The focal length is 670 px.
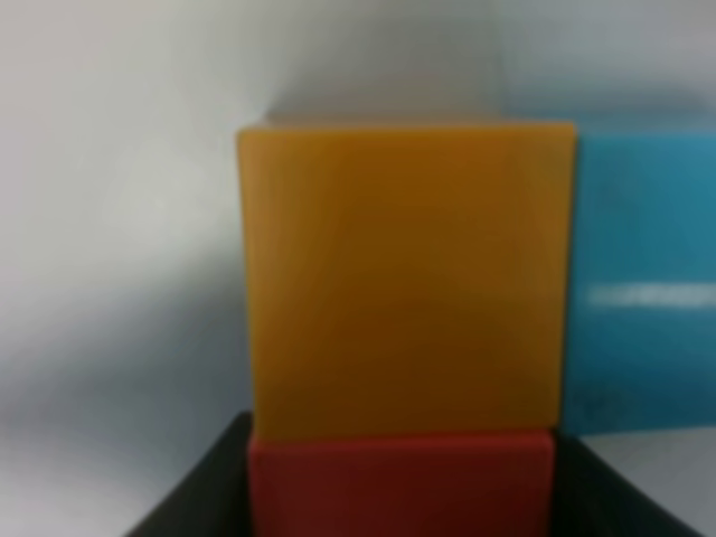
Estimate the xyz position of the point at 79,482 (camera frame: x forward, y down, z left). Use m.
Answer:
(0.093, 0.029, 0.038)

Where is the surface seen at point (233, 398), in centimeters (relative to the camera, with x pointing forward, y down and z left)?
(12.2, 2.3, 2.2)

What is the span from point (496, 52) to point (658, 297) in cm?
4.5

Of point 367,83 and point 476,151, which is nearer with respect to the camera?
point 476,151

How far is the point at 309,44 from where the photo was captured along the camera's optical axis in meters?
0.106

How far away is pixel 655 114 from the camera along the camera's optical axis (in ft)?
0.366

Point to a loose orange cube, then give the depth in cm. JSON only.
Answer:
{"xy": [402, 280], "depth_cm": 9.0}

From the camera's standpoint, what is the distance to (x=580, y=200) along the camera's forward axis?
0.091m

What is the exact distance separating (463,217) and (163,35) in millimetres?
57

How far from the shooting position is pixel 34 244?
0.115m

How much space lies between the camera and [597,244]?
93 millimetres

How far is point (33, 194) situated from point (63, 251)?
1.0cm

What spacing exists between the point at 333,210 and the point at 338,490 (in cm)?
4.0

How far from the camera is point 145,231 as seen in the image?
115mm

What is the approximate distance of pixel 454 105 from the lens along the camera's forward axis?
0.111 meters

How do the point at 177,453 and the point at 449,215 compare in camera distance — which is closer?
the point at 449,215

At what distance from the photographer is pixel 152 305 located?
118mm

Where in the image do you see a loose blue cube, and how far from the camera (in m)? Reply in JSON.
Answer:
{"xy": [642, 280], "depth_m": 0.096}
